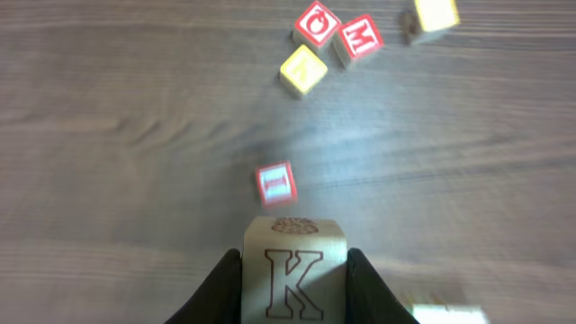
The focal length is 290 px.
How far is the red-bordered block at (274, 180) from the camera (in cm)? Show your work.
True size ≈ 3.2 cm
Edge pixels: (271, 165), (280, 202)
Size in pixels = √((280 - 271)² + (202 - 165)²) = 38 px
Distance = focal length × true size / size in pixels = 290 × 3.2 / 38 = 24.4 cm
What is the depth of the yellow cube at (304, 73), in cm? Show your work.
True size ≈ 3.2 cm
Edge pixels: (289, 58), (315, 85)
Size in pixels = √((315 - 289)² + (85 - 58)²) = 37 px
Distance = focal length × true size / size in pixels = 290 × 3.2 / 37 = 25.1 cm
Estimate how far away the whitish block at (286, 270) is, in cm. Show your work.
True size ≈ 2.9 cm
Edge pixels: (243, 270), (344, 272)
Size in pixels = √((344 - 243)² + (272 - 270)²) = 101 px
Distance = focal length × true size / size in pixels = 290 × 2.9 / 101 = 8.3 cm
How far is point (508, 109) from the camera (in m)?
0.276
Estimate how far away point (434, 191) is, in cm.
27.7
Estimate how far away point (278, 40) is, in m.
0.275
